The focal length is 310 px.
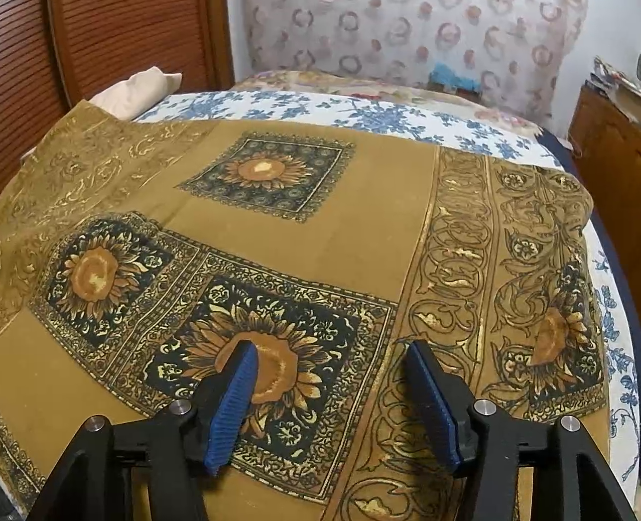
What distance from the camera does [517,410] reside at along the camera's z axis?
0.313ft

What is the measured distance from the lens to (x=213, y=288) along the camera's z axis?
0.456 feet

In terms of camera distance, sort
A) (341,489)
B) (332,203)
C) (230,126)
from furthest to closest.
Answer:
(230,126) > (332,203) > (341,489)

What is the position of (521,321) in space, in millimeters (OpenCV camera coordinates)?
(94, 28, 120)

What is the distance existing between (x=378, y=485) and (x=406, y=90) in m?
1.47

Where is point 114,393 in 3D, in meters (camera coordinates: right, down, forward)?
(-0.085, 0.053, 0.097)

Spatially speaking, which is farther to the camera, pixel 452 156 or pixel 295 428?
pixel 452 156

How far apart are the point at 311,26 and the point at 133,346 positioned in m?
2.23

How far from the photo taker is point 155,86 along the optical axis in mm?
367

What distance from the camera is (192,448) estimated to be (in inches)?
2.42

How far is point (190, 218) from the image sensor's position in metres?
0.17

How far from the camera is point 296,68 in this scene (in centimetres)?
190.6

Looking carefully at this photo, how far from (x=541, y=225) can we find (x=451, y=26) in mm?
1986

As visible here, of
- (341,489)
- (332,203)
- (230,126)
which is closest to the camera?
(341,489)

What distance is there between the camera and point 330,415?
0.10 meters

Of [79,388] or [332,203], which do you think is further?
[332,203]

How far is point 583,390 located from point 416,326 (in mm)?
86

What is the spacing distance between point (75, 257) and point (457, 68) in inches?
83.50

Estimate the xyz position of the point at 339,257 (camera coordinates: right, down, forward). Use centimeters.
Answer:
(1.0, -0.1, 15.7)

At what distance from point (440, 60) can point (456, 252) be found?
201.9 cm

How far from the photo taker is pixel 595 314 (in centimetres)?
12.4

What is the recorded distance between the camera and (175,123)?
0.29m

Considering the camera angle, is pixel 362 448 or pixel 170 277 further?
pixel 170 277
